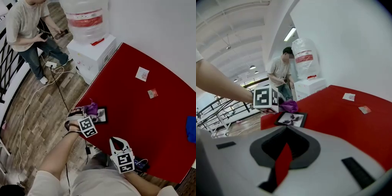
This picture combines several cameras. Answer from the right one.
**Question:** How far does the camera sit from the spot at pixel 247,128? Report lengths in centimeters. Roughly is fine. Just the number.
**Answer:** 128

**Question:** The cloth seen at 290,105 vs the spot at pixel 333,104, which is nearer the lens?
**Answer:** cloth seen at 290,105

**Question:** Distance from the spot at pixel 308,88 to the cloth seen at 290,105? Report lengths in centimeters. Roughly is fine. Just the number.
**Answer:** 34

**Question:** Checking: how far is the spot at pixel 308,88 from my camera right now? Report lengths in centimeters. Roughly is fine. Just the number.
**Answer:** 57

